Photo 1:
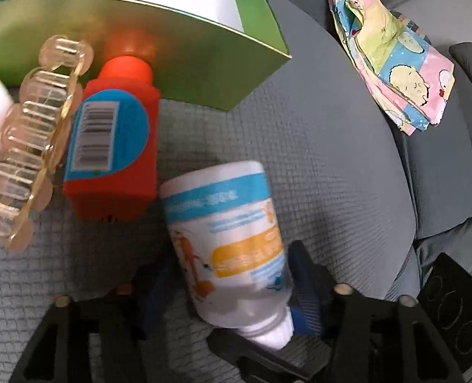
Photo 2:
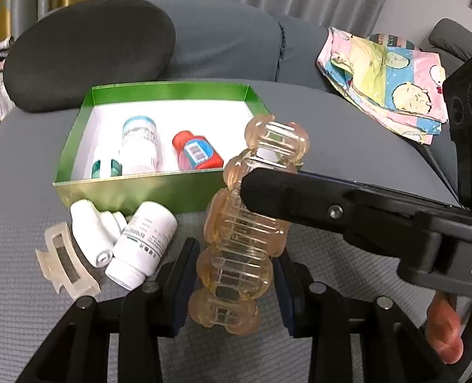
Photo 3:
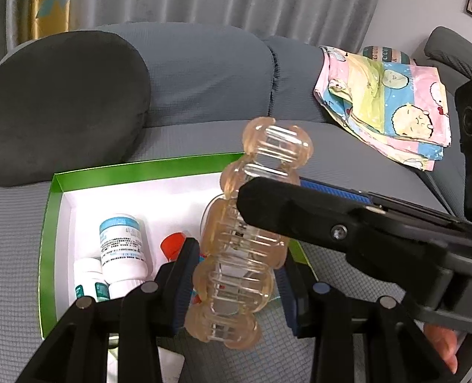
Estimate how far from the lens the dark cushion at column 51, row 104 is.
251 mm.

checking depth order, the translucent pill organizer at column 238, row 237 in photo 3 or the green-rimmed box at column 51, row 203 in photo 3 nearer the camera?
The translucent pill organizer.

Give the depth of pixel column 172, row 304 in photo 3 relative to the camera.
71 mm.

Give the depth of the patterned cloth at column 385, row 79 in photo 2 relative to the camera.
670 mm.

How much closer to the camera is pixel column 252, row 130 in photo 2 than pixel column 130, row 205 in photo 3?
198 mm.

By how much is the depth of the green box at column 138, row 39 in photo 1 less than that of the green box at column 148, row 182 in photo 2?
113 mm.

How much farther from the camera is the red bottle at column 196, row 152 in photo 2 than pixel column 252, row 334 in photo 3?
160 mm.

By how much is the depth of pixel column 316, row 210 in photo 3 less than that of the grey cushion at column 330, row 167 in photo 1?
179 mm.

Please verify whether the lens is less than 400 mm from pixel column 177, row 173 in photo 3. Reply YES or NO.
YES.

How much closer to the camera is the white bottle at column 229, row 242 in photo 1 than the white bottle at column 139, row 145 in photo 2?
164 mm.

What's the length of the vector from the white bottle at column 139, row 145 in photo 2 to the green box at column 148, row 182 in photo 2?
73 mm.

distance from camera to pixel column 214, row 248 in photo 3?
93 mm.

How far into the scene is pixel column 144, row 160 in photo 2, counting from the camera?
243 mm.

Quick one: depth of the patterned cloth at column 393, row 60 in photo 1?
546 mm.

